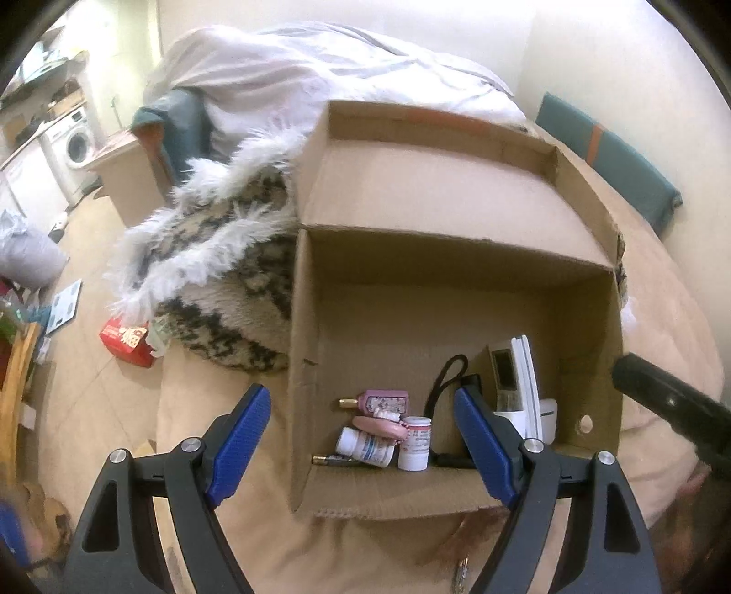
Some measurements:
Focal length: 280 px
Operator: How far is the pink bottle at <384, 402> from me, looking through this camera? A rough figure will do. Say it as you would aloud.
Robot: two hundred thirty-seven millimetres
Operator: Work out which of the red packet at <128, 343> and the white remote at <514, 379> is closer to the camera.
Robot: the white remote
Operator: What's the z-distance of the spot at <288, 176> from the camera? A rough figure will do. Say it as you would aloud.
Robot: two hundred fourteen millimetres
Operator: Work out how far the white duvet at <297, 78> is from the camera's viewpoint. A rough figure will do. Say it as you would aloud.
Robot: three hundred thirty millimetres
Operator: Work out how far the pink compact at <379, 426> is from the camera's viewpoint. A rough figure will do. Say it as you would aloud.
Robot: two hundred seventeen millimetres
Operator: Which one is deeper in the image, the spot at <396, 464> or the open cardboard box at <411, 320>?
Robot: the open cardboard box at <411, 320>
